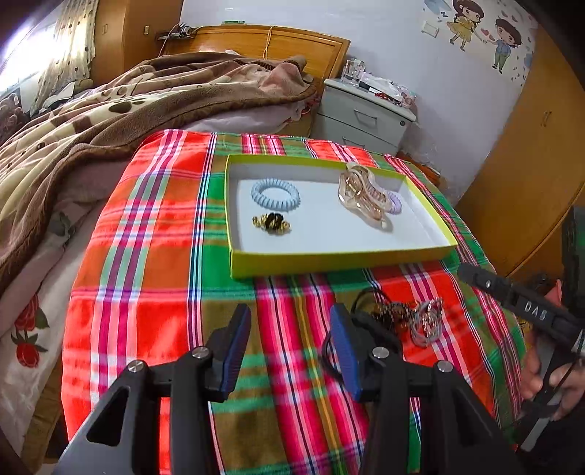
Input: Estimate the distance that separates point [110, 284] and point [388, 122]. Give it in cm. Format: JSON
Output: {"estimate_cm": 99.7}
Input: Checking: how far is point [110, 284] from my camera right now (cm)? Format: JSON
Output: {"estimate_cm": 14.4}
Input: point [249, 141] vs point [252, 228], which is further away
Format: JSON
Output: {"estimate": "point [249, 141]"}
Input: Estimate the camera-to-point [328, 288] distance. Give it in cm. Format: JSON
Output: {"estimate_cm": 19.4}
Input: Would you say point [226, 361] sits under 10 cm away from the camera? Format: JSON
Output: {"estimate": true}
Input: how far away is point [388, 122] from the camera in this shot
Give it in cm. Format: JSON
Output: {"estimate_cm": 75.3}
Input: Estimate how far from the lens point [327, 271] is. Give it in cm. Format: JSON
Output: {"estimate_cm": 20.3}
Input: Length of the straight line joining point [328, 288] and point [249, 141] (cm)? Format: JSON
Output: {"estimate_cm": 27.8}
